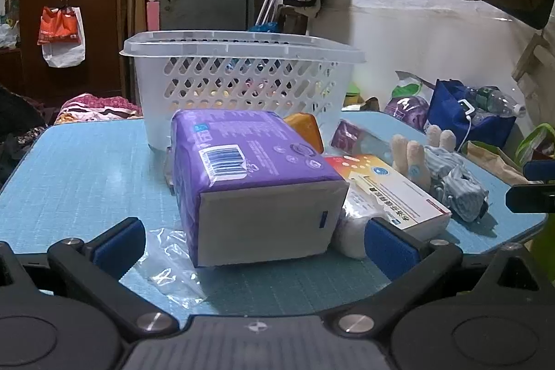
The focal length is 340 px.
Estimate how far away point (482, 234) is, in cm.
26.6
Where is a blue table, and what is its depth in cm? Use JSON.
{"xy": [84, 175], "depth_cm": 33.4}
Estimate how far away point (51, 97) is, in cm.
225.7
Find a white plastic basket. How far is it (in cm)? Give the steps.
Position in the image: (242, 81)
Endpoints: (139, 92), (347, 83)
Size in the image = √((347 - 139)² + (92 - 83)²) = 208 px
Physical size ≈ 24.7 cm
Depth = focal length × physical size / size in the image = 340 × 24.7 / 208 = 40.4 cm
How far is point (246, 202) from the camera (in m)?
0.19
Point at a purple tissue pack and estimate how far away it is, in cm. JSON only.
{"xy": [254, 180], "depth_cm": 19.1}
